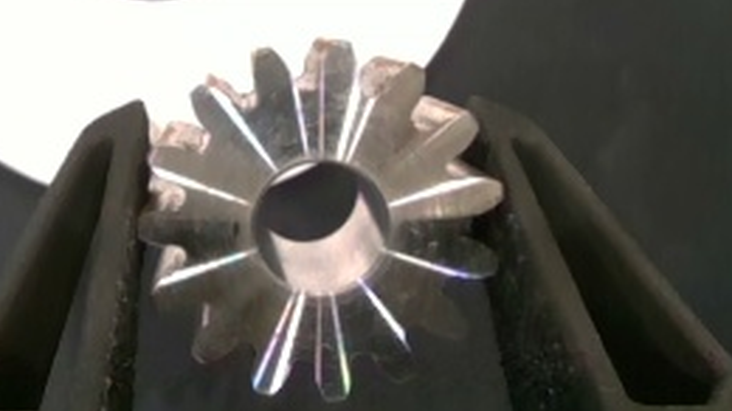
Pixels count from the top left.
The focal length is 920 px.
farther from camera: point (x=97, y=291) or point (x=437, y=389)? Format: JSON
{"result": "point (x=437, y=389)"}

